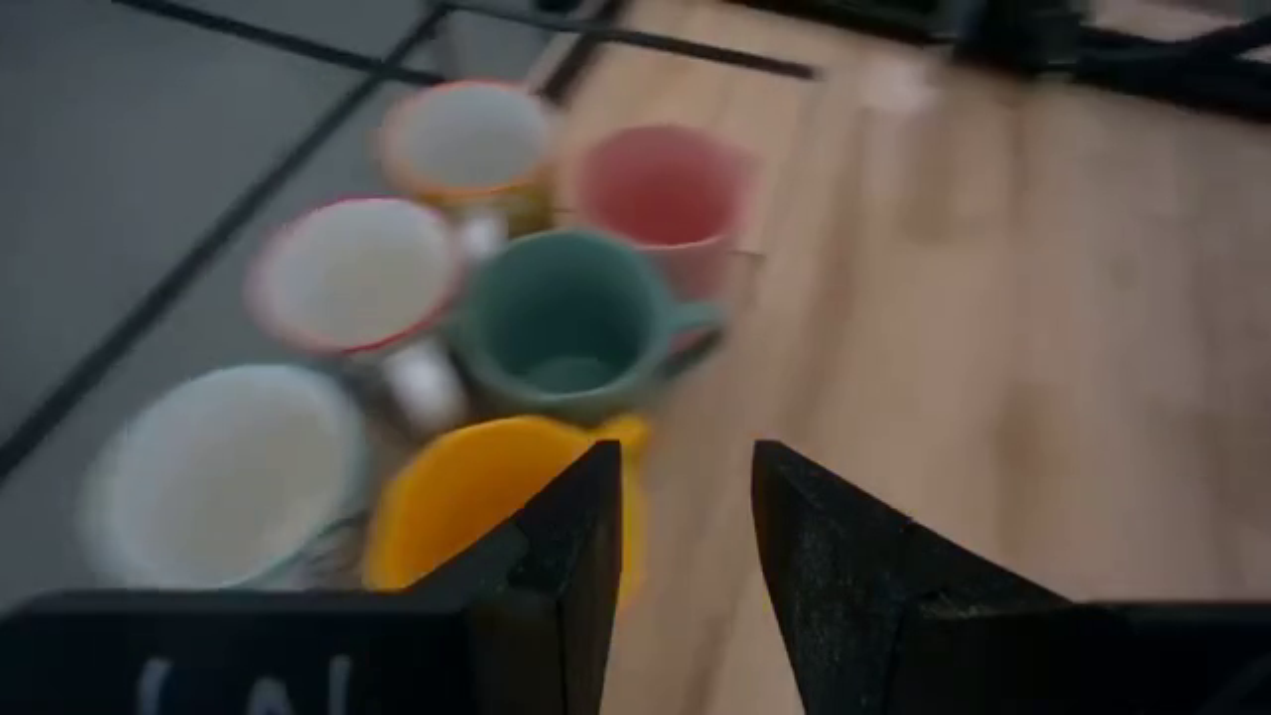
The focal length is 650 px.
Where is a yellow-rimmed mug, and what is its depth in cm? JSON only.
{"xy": [465, 136], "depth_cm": 32.3}
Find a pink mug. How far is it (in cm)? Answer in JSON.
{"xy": [664, 179], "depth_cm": 34.1}
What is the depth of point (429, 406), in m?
0.249
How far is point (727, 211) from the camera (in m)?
0.327
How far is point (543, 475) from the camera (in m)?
0.258
